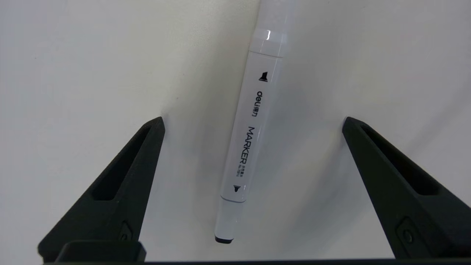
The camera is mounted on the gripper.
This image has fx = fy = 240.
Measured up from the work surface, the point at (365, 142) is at 27 mm.
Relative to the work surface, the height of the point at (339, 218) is 0 mm.
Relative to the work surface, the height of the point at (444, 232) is 69 mm.
